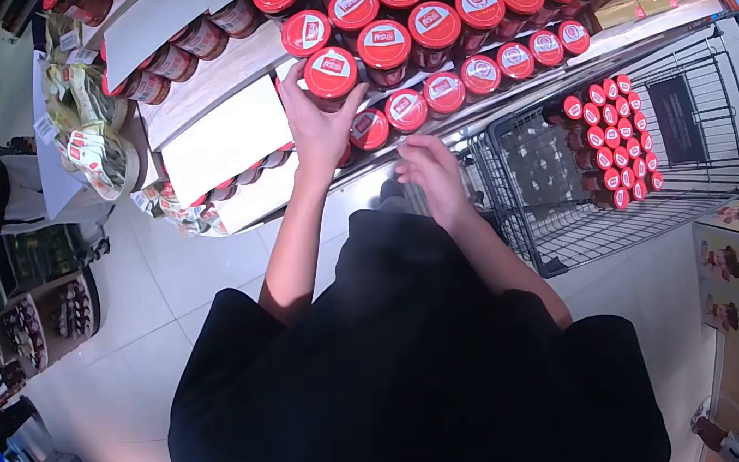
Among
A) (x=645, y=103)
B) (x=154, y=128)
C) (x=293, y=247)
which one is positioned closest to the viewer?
(x=293, y=247)

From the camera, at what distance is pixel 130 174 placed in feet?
1.581

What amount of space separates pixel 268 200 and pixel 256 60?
0.939 ft

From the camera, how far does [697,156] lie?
0.591 metres

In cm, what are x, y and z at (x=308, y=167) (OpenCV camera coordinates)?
(-7.8, -7.9, 41.5)

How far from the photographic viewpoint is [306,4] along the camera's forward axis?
1.225ft

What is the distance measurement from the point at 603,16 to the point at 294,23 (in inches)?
19.84

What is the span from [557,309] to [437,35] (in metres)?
0.380

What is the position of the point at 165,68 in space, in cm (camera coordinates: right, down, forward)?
(-33.2, -24.2, 41.4)

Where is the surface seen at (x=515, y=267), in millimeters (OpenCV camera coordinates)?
(185, 49, 401)

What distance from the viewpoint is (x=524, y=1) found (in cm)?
32.1

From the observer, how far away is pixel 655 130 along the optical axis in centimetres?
72.1

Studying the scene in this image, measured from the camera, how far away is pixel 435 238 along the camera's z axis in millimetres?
498

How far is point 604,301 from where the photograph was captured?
1474mm

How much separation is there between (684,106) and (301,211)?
1.012 metres

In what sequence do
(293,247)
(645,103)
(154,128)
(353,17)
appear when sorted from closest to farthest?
(353,17)
(293,247)
(154,128)
(645,103)

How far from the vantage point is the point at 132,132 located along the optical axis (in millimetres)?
513

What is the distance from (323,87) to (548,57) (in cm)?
36.3

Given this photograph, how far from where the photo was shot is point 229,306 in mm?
372

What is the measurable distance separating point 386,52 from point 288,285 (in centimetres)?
31.8

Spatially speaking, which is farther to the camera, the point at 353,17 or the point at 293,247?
the point at 293,247

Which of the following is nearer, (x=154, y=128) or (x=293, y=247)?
(x=293, y=247)
